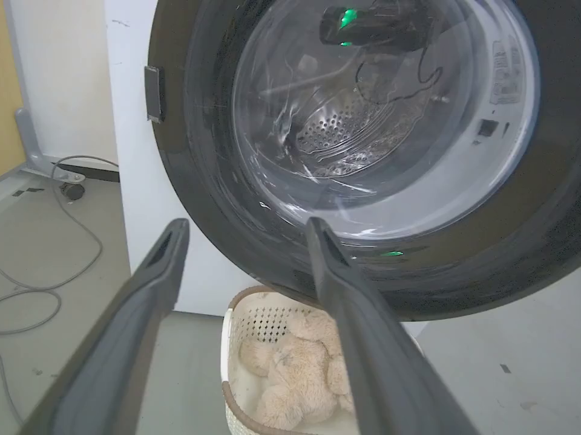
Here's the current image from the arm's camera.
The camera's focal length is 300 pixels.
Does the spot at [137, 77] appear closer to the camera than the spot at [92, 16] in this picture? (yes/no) Yes
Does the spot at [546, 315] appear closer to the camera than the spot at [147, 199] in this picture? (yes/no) No
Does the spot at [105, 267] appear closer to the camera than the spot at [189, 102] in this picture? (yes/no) No
